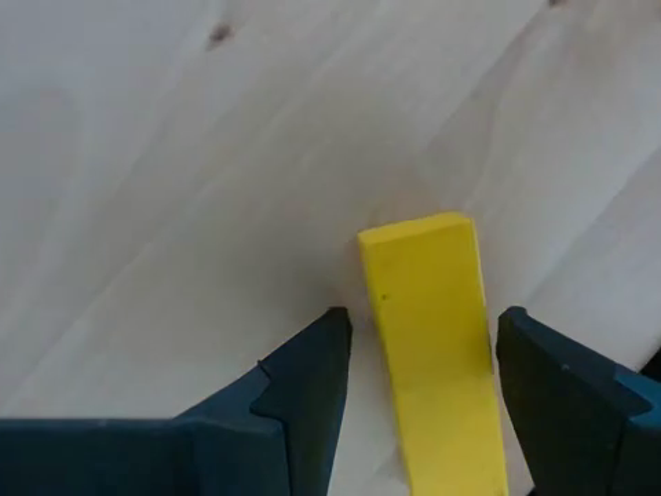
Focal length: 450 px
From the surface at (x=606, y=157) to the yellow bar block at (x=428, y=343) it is 7.3 cm.
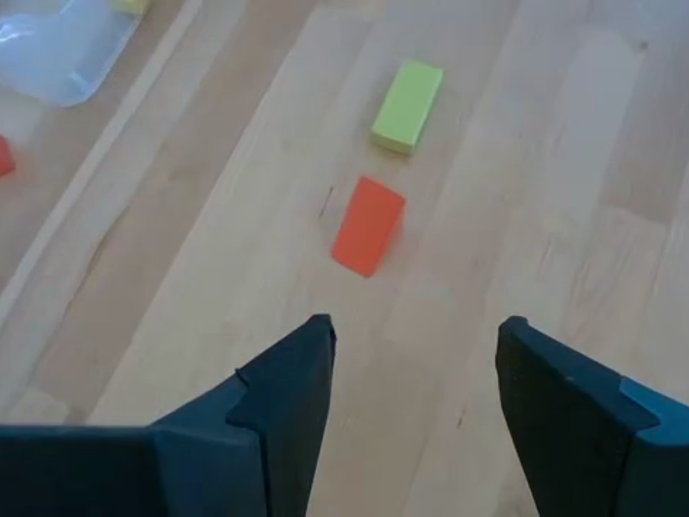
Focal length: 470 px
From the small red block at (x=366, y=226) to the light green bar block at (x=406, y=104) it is 9.3 cm.
